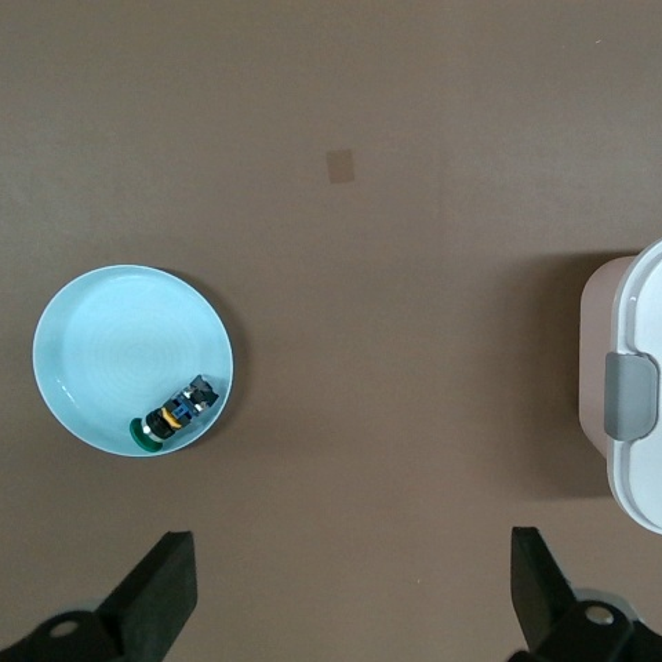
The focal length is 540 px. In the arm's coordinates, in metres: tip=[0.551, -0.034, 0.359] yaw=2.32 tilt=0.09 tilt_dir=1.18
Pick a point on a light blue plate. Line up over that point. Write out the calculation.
Light blue plate: pixel (127, 334)
Where the gripper would land: (365, 336)
Offset right in the image ≈ -0.229 m
Offset up in the image ≈ 0.009 m
Image right, in the arm's axes = (cos(yaw), sin(yaw)) = (cos(2.32), sin(2.32)) = (-0.681, 0.732)
Image up, in the arm's axes = (-sin(yaw), cos(yaw)) = (-0.732, -0.681)
Move = offset right * image right + offset up * image up = -0.229 * (-0.681, 0.732) + 0.009 * (-0.732, -0.681) = (0.149, -0.174) m
Goal = tip + move = (0.551, -0.034) + (0.149, -0.174) = (0.700, -0.208) m
Length of the move = sqrt(0.149^2 + (-0.174)^2) = 0.229 m
Lined up to begin with (within 0.02 m)? 0.229 >= 0.02, so no
